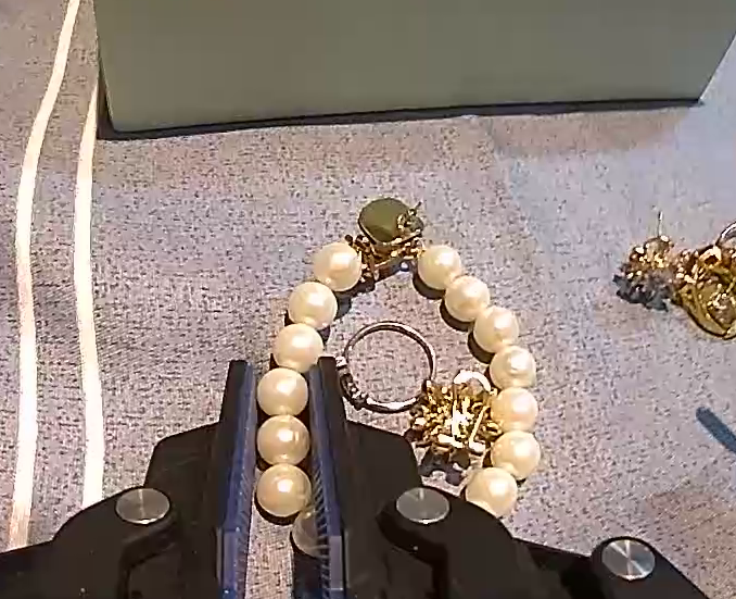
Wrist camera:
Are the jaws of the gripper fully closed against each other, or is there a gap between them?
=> There is a gap between the jaws, so the gripper is partly open.
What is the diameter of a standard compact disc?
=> A standard compact disc is 12 centimetres in diameter.
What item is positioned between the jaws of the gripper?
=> A bracelet of pearl-like beads
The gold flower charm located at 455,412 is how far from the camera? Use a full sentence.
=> The gold flower charm located at 455,412 is at a depth of 0.128 meters.
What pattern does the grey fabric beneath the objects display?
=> A speckled, flecked pattern
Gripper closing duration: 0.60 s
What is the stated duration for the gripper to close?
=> The stated closing duration is 0.60 s.
